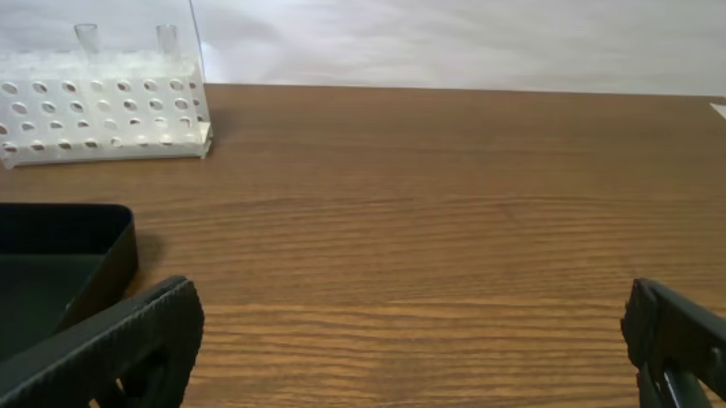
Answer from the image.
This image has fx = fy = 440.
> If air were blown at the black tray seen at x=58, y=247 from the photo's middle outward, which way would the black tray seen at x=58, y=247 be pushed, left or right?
Left
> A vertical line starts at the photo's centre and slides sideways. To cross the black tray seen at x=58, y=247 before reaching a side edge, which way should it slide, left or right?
Left
